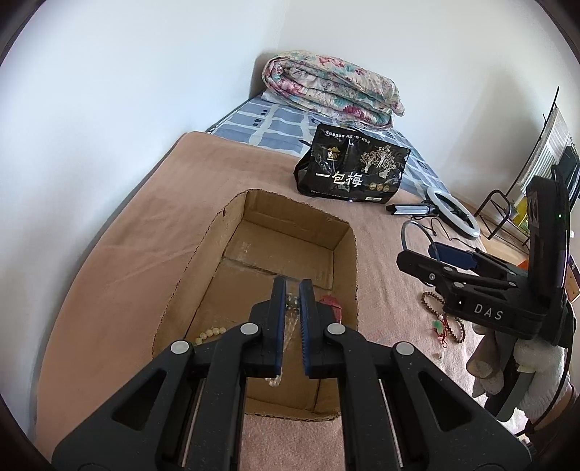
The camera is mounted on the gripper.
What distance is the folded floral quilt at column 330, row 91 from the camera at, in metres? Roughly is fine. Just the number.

0.93

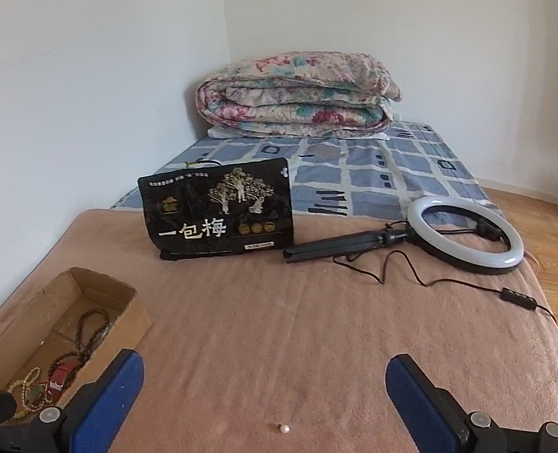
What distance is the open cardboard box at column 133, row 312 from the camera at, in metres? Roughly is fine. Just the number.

0.33

